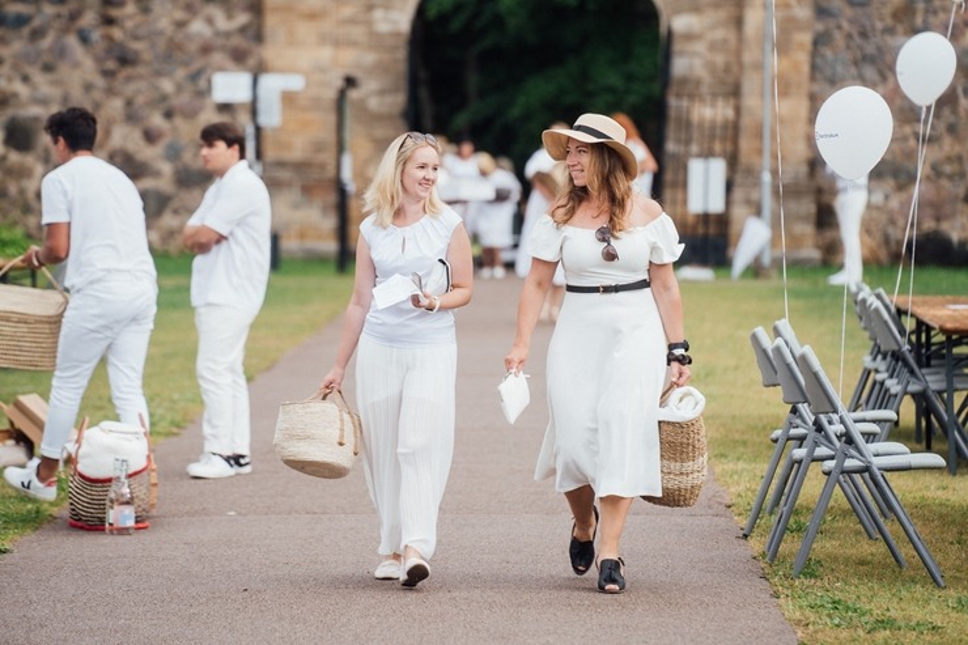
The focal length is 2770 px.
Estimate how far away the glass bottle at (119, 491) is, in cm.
1226.3
